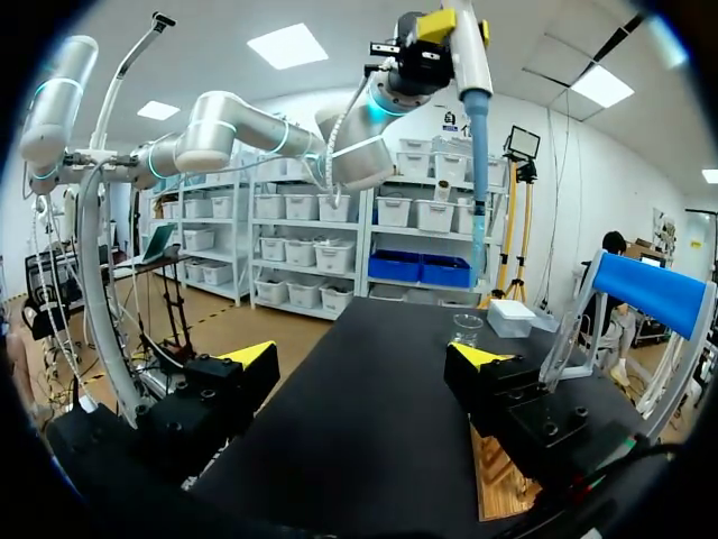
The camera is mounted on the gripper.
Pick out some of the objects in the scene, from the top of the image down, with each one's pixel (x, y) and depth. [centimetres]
- white storage bin: [408, 164], 183.7 cm
- white storage bin: [452, 168], 171.7 cm
- white storage bin: [267, 206], 211.9 cm
- white plastic container: [298, 207], 207.9 cm
- white storage bin: [222, 207], 220.9 cm
- white storage bin: [195, 208], 236.5 cm
- white storage bin: [392, 211], 188.2 cm
- white storage bin: [327, 212], 200.7 cm
- white storage bin: [436, 217], 170.9 cm
- white storage bin: [195, 240], 245.5 cm
- white storage bin: [273, 249], 223.5 cm
- white storage bin: [298, 253], 208.2 cm
- white storage bin: [334, 257], 191.9 cm
- blue plastic bin: [383, 264], 187.4 cm
- blue plastic bin: [443, 271], 177.3 cm
- white storage bin: [215, 273], 249.5 cm
- white storage bin: [272, 292], 220.0 cm
- white storage bin: [334, 299], 211.4 cm
- white plastic container: [508, 318], 50.8 cm

